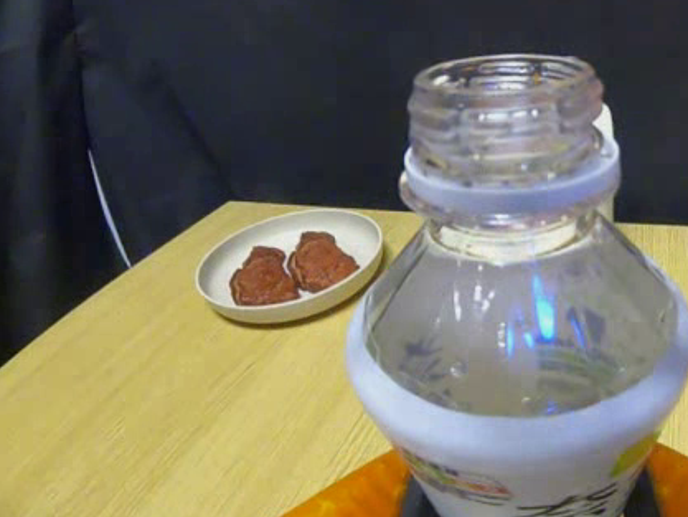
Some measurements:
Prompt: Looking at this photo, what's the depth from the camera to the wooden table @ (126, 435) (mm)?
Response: 362 mm from the camera.

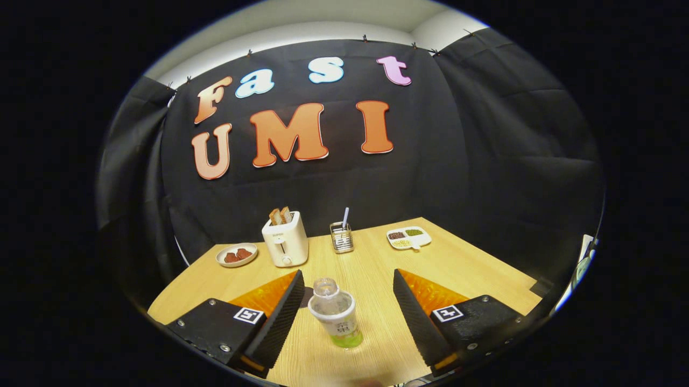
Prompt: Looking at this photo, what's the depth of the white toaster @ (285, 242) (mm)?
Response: 496 mm from the camera.

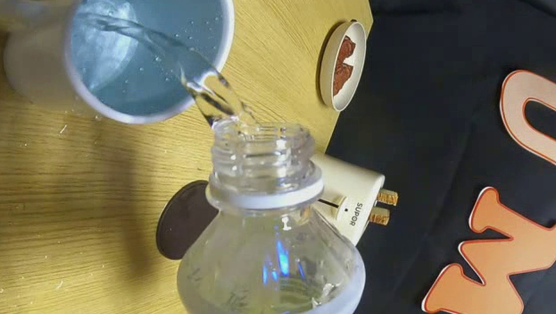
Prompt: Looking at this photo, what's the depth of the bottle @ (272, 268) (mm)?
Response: 75 mm from the camera.

